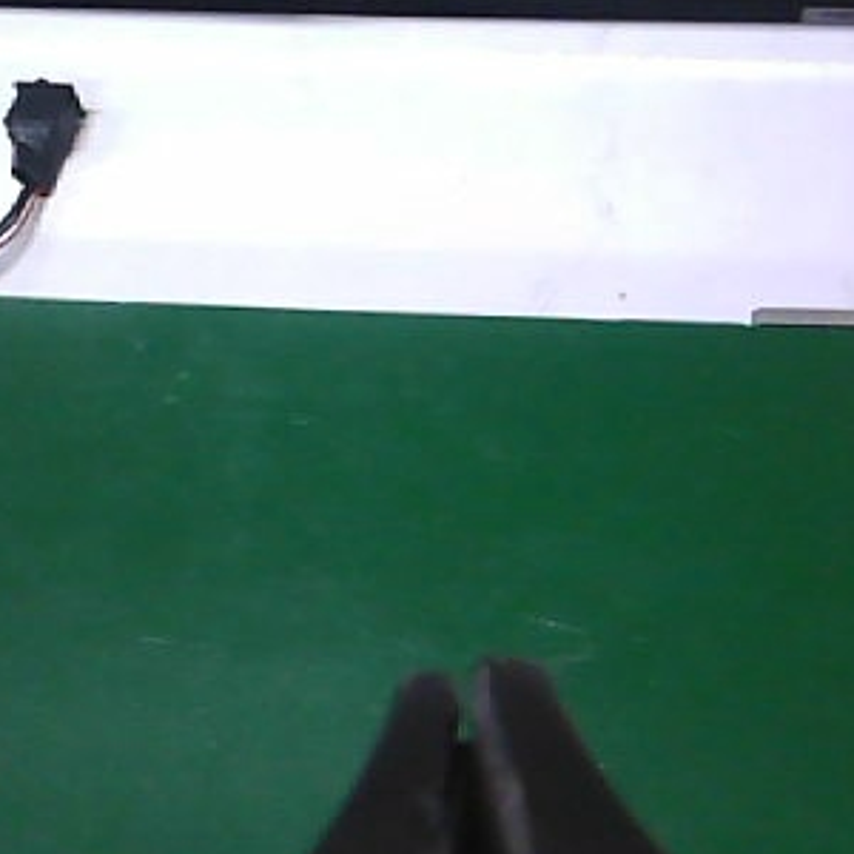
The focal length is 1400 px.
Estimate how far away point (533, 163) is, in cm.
45.7
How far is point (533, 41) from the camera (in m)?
0.485
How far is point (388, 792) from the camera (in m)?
0.092
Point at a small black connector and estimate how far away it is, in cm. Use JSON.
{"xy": [46, 115], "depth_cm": 46.7}
